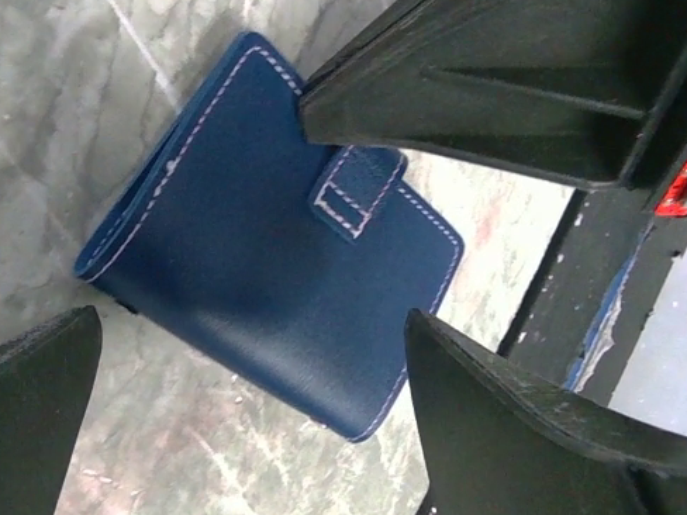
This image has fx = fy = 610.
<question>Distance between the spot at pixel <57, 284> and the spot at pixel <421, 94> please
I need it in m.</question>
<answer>0.099 m</answer>
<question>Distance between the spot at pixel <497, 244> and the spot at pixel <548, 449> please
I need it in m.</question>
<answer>0.189 m</answer>
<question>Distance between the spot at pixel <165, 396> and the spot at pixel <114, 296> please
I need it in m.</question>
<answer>0.040 m</answer>
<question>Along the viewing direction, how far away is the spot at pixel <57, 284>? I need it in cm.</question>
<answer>13.9 cm</answer>
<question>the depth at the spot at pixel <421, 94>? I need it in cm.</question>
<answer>15.0 cm</answer>
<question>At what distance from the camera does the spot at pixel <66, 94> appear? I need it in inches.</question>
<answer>5.1 in</answer>
